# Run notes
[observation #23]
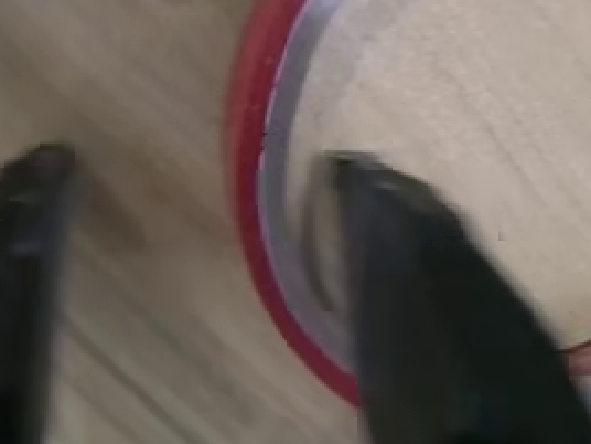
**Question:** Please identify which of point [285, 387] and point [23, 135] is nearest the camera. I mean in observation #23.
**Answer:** point [23, 135]

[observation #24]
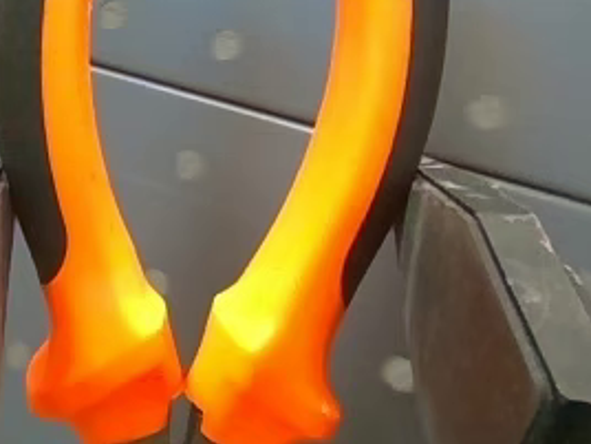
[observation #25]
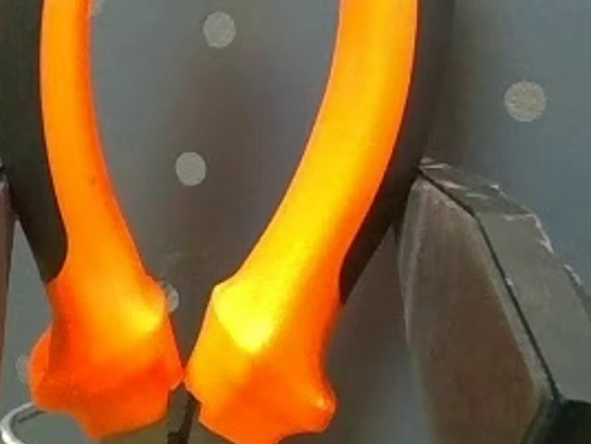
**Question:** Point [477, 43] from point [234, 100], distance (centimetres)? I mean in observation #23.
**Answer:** 3.6 centimetres

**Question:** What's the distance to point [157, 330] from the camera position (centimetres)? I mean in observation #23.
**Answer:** 13.2 centimetres

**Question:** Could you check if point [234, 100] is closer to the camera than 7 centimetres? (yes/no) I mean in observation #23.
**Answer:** no

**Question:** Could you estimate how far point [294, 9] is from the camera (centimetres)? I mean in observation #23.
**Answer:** 11.6 centimetres

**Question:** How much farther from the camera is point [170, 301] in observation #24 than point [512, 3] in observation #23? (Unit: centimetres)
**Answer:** 4.6 centimetres

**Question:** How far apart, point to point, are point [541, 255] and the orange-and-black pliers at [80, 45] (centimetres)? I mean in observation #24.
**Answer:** 6.4 centimetres

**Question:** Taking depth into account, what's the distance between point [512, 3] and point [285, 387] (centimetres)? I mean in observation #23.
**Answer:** 6.7 centimetres

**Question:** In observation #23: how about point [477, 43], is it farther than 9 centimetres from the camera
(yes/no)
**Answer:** yes

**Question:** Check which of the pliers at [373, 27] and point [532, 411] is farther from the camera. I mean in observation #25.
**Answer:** the pliers at [373, 27]

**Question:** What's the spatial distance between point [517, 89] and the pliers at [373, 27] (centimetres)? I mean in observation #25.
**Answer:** 2.9 centimetres

